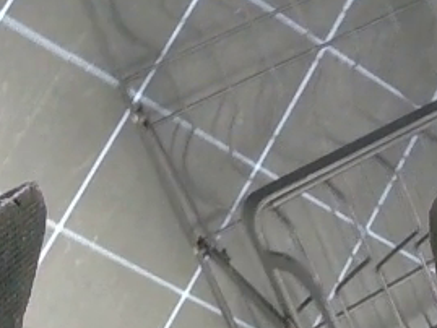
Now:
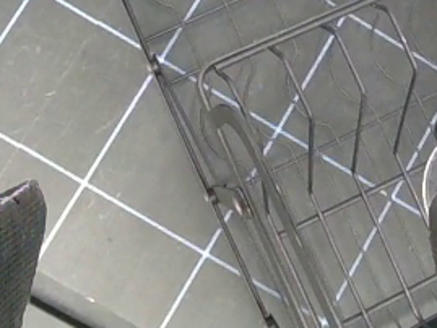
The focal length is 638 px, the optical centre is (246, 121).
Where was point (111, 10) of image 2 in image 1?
[84, 43]
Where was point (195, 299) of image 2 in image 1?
out of view
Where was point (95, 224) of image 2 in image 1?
[71, 270]
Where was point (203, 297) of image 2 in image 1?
out of view
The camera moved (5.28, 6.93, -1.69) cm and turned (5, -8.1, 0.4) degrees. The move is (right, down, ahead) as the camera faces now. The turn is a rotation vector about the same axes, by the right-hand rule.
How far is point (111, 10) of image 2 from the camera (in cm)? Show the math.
Match in image 1: (84, 43)
Lens distortion: small
With the camera's turn undone = (84, 43) rotated by (-5, 8.1, -0.4) degrees = (178, 101)
Parallax in y = 101 - 10 = 91 px
Pixels from centre = 101 - 121 = -20 px
Depth = (focal length * move down - pixels from centre * move ahead) / parallax = (638 * 6.93 - (-20) * (-1.69)) / 91 = (4421.34 - 33.8) / 91 = 4387.54 / 91 = 48.2 cm
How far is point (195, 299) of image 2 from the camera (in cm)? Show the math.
Match in image 1: out of view, so can't triangulate
Depth by eye ~ 47.1 cm
